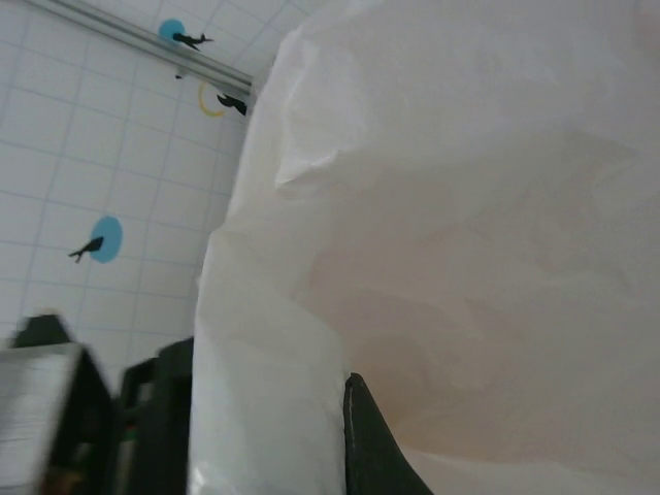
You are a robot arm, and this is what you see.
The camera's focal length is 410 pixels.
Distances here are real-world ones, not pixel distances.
Tell me the distance between pixel (641, 454) and pixel (588, 190).

141 mm

Tell me the distance from the viewpoint to pixel (641, 454).

197 mm

depth of pixel (490, 97)

248 mm

